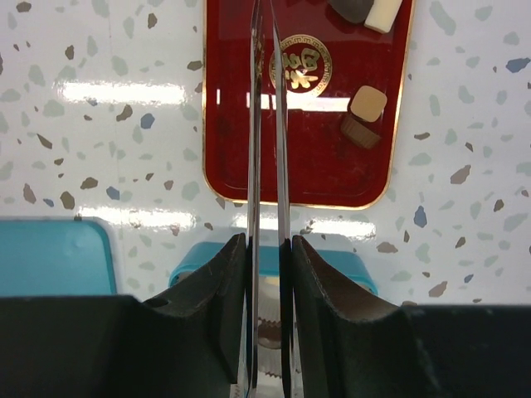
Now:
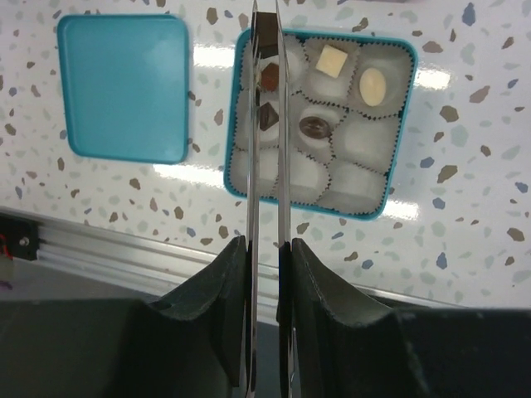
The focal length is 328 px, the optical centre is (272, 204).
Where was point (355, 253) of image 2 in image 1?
out of view
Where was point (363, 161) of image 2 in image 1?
hidden
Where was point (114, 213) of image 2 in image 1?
out of view
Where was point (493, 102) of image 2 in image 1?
[451, 295]
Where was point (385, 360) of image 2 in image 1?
on the gripper
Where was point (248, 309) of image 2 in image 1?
on the gripper
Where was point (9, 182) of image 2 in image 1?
out of view
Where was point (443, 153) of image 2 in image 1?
hidden
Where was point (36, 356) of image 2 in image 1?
on the gripper
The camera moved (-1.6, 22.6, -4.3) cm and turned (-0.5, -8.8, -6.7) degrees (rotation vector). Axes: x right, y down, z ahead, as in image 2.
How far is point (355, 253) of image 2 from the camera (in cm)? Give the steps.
Match in image 1: out of view, so can't triangulate
Depth ≈ 42.2 cm
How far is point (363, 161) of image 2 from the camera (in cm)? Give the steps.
Match in image 1: hidden, so can't triangulate
Depth ≈ 36.5 cm
